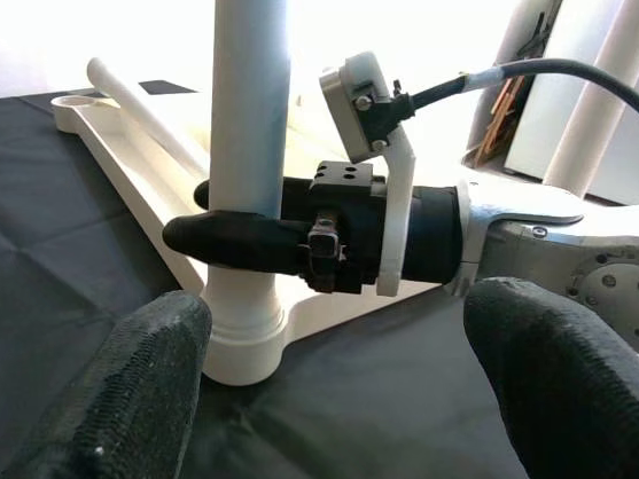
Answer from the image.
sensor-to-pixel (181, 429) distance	8.1 centimeters.
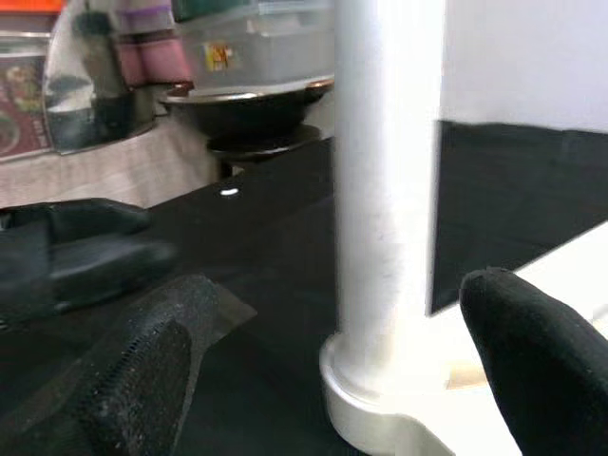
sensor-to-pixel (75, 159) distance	72.9 centimeters.
